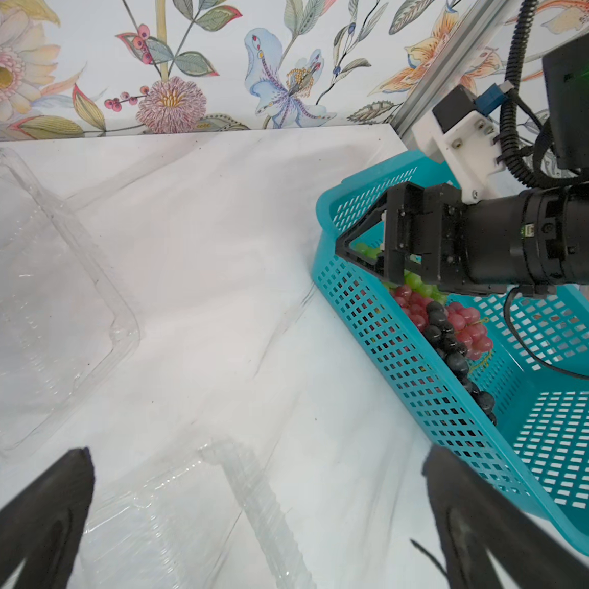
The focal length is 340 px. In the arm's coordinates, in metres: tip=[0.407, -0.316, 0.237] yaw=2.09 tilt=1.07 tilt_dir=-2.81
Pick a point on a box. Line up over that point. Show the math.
Box: pixel (178, 517)
Where the gripper would land: (168, 497)
Gap right in the picture ~ 0.009 m
Gap up in the picture ~ -0.012 m
Picture right, in the arm's axes = (cos(yaw), sin(yaw)) = (cos(2.09), sin(2.09)) = (-0.496, 0.868)
Picture up, in the arm's axes = (-sin(yaw), cos(yaw)) = (-0.868, -0.496)
Move = gap right * picture right + gap up * picture up = 0.009 * (-0.496, 0.868) + (-0.012) * (-0.868, -0.496) = (0.006, 0.014) m
Target = tip + move = (0.407, -0.316) + (0.006, 0.014) = (0.413, -0.302) m
Length of the move = sqrt(0.006**2 + 0.014**2) = 0.015 m
Lined up before the move (within 0.02 m)? 0.015 < 0.02, so yes
